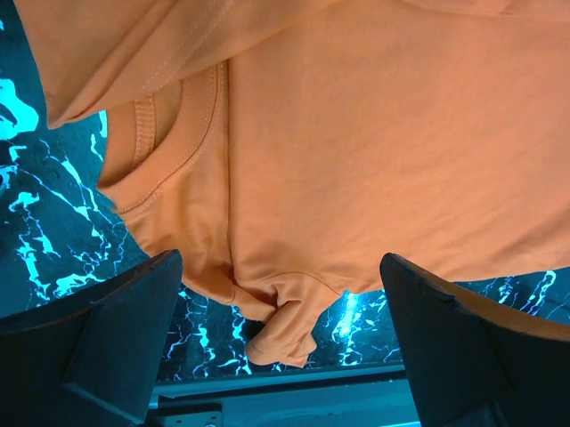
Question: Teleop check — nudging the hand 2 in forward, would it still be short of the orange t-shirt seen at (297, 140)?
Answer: yep

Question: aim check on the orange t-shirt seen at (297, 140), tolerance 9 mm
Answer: nope

